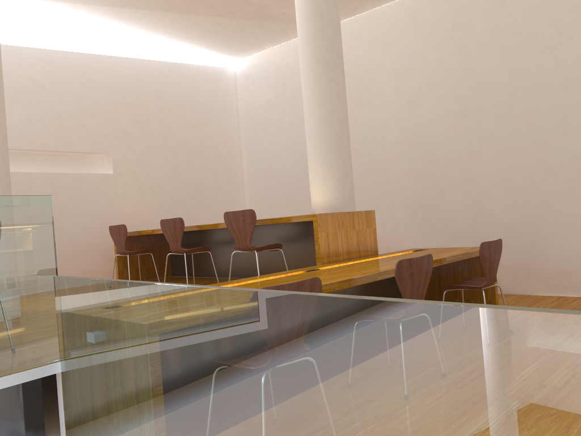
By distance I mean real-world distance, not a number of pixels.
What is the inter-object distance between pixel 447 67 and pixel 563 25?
1.19m

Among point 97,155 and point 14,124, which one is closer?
point 14,124

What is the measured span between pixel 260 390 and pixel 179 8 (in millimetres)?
5711

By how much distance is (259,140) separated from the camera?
25.7 ft

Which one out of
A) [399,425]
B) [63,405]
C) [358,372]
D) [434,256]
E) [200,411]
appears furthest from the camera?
[434,256]

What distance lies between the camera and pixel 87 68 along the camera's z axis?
634cm

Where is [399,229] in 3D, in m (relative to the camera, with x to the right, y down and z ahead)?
(1.34, 0.14, 6.17)

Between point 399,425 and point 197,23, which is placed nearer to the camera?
point 399,425

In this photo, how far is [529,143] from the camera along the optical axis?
5.10 m

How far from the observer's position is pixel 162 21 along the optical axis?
20.7ft

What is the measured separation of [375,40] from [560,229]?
313 centimetres

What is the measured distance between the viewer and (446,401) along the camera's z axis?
2.73 ft

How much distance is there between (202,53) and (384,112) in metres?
3.09

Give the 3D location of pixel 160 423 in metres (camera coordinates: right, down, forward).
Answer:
(-0.42, 0.66, 1.61)

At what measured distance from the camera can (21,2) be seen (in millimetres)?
5557

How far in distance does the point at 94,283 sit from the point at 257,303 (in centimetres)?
103

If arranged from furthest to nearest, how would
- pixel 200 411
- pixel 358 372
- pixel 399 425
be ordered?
pixel 200 411 → pixel 358 372 → pixel 399 425

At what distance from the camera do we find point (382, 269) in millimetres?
3011

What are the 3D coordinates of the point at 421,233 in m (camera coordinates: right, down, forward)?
(1.56, 0.18, 5.97)

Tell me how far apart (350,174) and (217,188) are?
3372 millimetres

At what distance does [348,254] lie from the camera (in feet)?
13.1

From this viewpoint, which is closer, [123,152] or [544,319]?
[544,319]

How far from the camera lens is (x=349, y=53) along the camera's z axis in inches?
258
